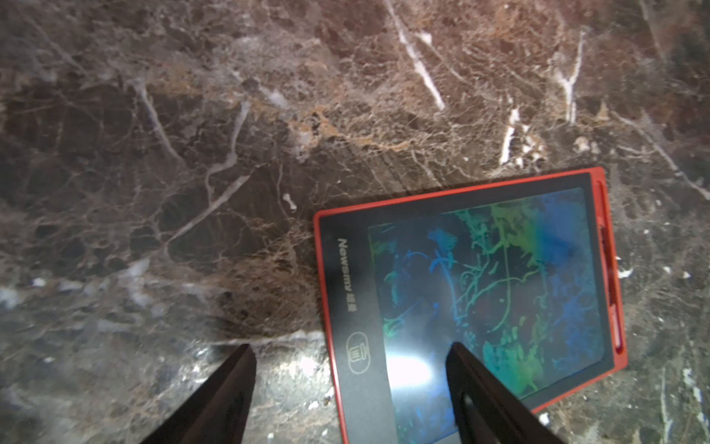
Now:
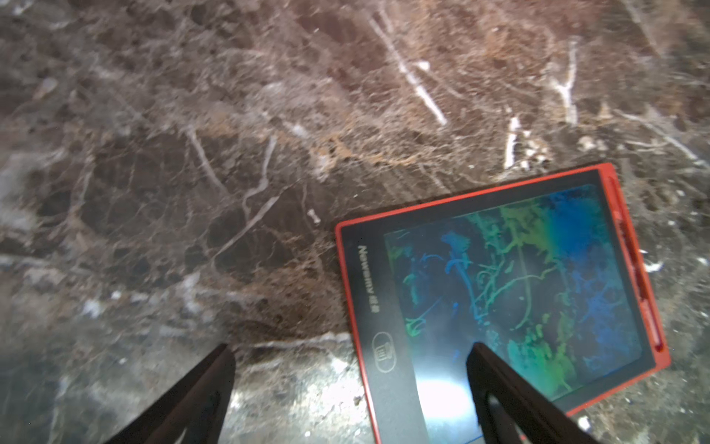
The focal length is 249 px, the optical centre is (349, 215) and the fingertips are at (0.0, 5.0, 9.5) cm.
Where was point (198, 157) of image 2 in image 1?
[149, 120]
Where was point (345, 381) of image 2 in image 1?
[314, 381]
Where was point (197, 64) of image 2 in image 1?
out of view
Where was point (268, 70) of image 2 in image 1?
[243, 19]
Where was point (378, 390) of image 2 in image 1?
[349, 391]
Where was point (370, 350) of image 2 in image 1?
[343, 351]
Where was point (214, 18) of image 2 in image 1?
out of view
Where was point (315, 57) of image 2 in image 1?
[301, 11]
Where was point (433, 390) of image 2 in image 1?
[405, 390]
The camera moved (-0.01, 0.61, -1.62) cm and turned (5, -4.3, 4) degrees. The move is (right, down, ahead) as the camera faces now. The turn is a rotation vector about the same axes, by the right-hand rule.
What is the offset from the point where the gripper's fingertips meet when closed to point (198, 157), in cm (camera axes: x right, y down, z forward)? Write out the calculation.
In image 1: (149, 120)
Lens distortion: small
Corrected for the turn = (149, 120) rotated by (-5, 4.3, -4) degrees = (178, 161)
Parallax in x = 178 - 198 = -20 px
Pixels from centre = 178 - 349 = -171 px
Depth = (focal length · move right - pixels from centre · move ahead) / parallax = (249 · (-0.01) - (-171) · (-1.62)) / (-20) = (-2.49 - 277.02) / (-20) = -279.51 / (-20) = 14.0 cm
Right of the camera ≈ -8.5 cm
Down from the camera ≈ -3.0 cm
From the fingertips = (right, down, depth) - fingertips = (-8.5, -3.0, 14.0) - (0.0, 5.0, 9.5) = (-8.5, -8.0, 4.5) cm
If I closed now, would that point be between the fingertips? no
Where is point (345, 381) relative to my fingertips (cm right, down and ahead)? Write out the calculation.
In image 1: (314, 381)
Lens distortion: small
Corrected for the turn = (314, 381) rotated by (-5, 4.3, -4) degrees = (344, 415)
Parallax in y = 415 - 381 = 34 px
Pixels from centre = 415 - 215 = 200 px
Depth = (focal length · move down - pixels from centre · move ahead) / parallax = (249 · 0.61 - 200 · (-1.62)) / 34 = (151.89 - (-324)) / 34 = 475.89 / 34 = 14.0 cm
Right of the camera ≈ -0.2 cm
Down from the camera ≈ 8.7 cm
From the fingertips = (right, down, depth) - fingertips = (-0.2, 8.7, 14.0) - (0.0, 5.0, 9.5) = (-0.2, 3.7, 4.5) cm
If I closed now, would that point be between the fingertips? no
